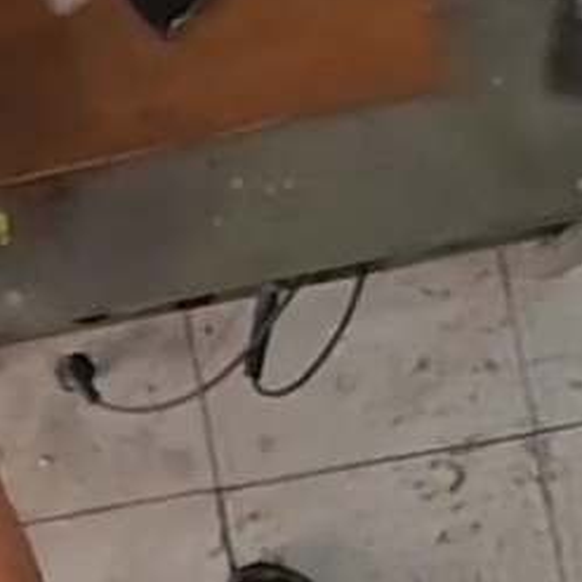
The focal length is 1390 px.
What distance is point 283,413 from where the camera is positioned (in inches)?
51.33

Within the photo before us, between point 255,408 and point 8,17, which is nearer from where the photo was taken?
point 8,17

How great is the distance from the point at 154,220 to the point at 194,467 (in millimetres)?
612

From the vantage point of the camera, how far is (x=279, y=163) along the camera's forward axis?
723 mm

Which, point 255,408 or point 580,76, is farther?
point 255,408

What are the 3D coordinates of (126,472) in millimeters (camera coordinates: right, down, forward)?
(-156, 172, 1309)

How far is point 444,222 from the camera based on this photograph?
28.41 inches

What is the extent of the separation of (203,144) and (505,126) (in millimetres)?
152

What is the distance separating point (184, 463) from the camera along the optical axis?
51.45 inches

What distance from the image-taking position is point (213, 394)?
1.305 metres

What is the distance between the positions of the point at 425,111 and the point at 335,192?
0.195 ft

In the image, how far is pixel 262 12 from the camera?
0.718m

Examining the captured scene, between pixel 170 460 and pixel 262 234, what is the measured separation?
61.8 centimetres

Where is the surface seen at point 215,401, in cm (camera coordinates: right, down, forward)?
(-7.1, 10.4, 130.1)

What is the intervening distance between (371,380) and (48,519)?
333 mm

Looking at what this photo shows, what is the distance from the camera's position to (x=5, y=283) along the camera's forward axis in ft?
2.396

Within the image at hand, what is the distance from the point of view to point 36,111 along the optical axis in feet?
2.389

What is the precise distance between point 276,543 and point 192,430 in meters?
0.132

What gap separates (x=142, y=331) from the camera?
4.285 feet

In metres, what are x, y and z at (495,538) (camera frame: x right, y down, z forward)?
(0.188, 0.228, 1.291)
